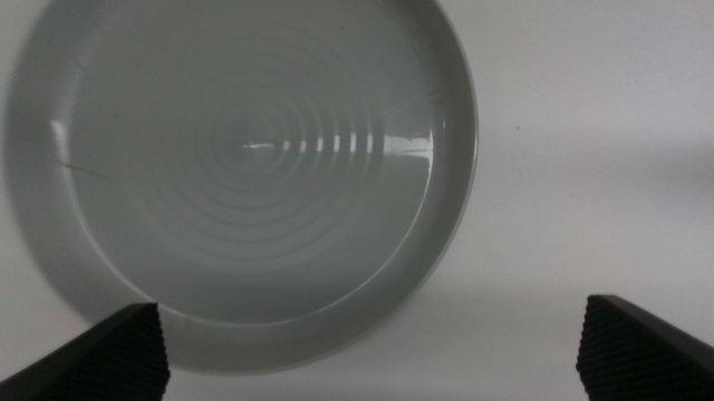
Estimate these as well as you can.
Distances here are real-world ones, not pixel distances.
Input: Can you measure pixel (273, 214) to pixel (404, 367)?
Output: 8.1 centimeters
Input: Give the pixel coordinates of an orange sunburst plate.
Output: I can't spot any orange sunburst plate.
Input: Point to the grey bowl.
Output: (241, 177)
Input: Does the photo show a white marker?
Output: No
